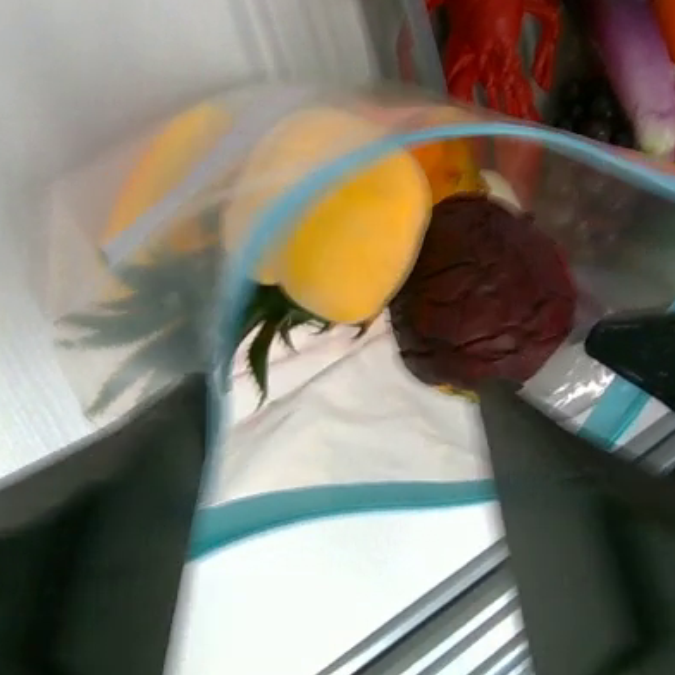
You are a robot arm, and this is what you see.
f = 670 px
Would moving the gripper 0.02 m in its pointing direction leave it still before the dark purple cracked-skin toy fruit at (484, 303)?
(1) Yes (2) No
1
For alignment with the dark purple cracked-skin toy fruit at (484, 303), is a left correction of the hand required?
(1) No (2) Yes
1
